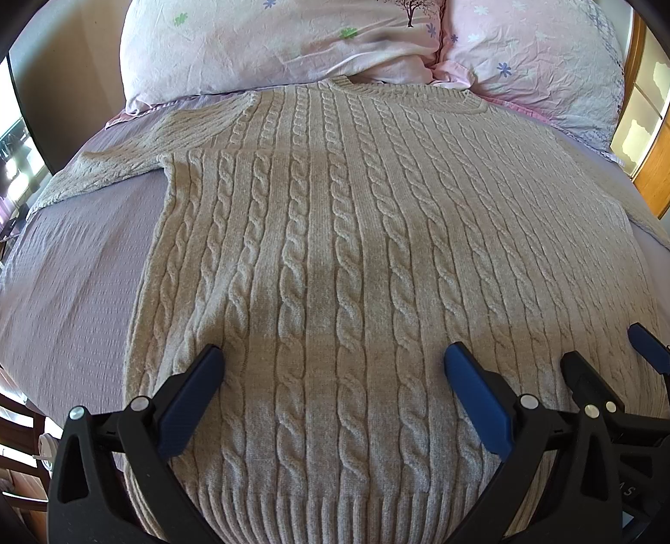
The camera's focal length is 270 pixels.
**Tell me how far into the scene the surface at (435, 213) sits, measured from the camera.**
6.0 inches.

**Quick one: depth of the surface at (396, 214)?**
5.9 inches.

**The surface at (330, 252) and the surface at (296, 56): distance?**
11.3 inches.

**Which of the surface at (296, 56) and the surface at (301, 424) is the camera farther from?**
The surface at (296, 56).

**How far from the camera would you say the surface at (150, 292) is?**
4.7 inches.

